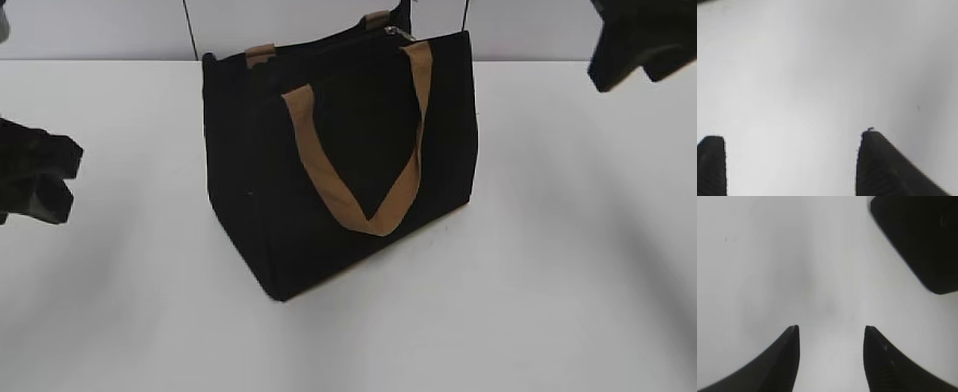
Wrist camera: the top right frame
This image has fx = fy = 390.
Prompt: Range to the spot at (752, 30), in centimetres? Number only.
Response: 32.7

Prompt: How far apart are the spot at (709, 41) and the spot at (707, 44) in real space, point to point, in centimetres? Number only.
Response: 0.3

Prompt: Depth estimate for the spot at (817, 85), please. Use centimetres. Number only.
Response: 33.1

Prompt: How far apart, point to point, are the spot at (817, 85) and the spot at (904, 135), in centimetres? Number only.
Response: 8.5

